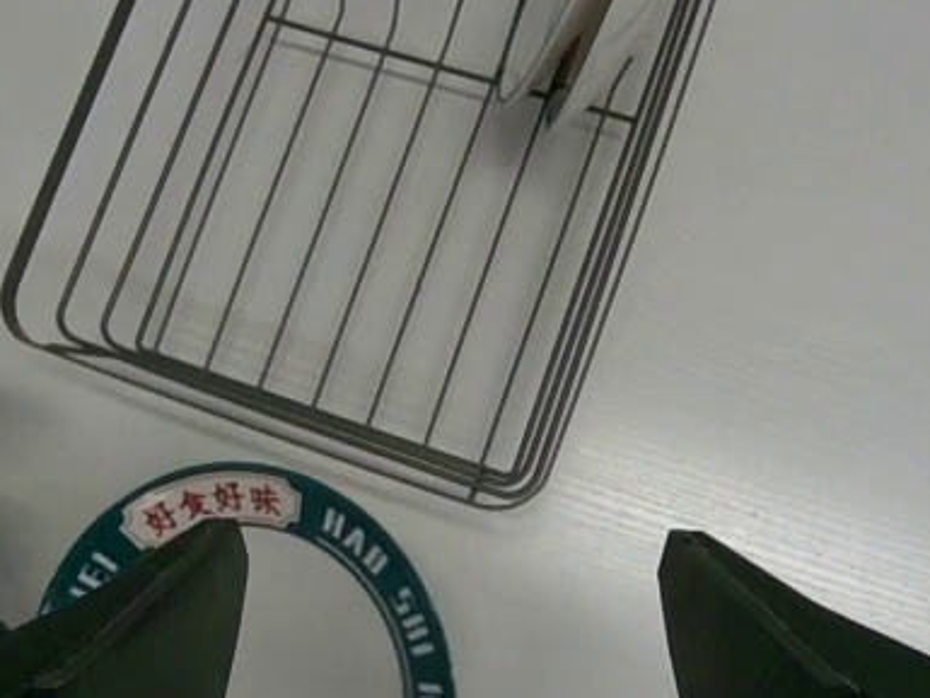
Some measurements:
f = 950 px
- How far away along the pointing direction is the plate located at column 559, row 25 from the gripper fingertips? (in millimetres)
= 276
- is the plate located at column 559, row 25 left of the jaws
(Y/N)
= N.
